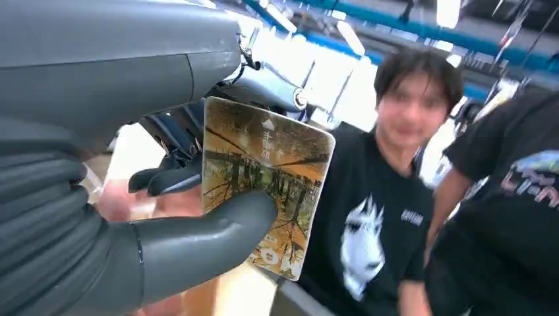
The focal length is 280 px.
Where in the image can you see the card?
[264,184]

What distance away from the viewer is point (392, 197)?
0.61 metres
